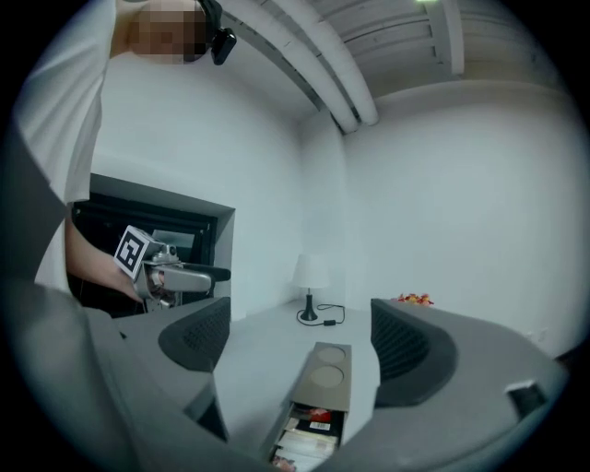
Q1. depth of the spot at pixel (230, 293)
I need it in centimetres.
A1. 64.9

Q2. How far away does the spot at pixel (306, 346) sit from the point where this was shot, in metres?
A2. 0.451

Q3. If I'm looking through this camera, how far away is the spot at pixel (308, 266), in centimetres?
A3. 69.7

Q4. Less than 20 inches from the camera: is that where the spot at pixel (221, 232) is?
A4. no

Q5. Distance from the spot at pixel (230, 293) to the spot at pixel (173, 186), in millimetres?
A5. 582

